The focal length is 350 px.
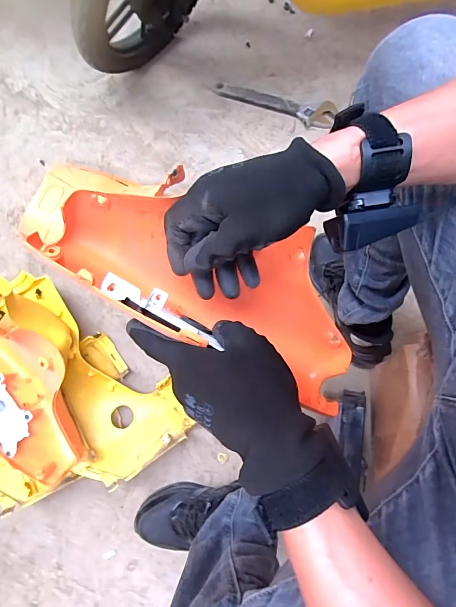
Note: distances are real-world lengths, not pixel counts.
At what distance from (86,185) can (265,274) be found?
0.587 metres

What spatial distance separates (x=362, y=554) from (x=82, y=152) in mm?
907

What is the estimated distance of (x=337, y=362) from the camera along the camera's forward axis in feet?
1.159

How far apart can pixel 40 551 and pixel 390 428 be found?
0.638 meters

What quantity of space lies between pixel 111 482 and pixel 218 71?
94.5cm

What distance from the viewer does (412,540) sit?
0.923 feet

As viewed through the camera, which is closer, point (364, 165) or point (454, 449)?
point (364, 165)

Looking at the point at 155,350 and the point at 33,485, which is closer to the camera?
the point at 155,350

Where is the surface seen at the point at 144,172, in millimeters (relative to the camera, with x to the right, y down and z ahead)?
(-194, -305, 820)

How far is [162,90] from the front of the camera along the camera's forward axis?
867mm

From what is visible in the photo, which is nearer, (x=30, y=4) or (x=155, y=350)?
(x=155, y=350)

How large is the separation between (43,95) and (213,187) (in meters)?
0.878

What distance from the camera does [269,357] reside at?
0.251 m

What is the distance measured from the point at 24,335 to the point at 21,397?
0.136 m

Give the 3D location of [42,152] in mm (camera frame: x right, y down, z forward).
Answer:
(-437, -356, 829)

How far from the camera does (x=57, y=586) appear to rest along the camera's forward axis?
614 millimetres

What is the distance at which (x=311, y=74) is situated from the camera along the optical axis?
0.865 meters

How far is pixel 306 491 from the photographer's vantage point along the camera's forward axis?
0.665 ft

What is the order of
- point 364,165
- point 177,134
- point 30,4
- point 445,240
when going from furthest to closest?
point 30,4 > point 177,134 > point 445,240 > point 364,165

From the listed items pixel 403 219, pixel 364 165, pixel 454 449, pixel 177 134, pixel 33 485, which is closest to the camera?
pixel 364 165

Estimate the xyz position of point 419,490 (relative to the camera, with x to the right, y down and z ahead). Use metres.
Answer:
(0.176, 0.171, 0.324)

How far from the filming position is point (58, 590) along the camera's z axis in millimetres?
613

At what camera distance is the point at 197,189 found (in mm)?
263
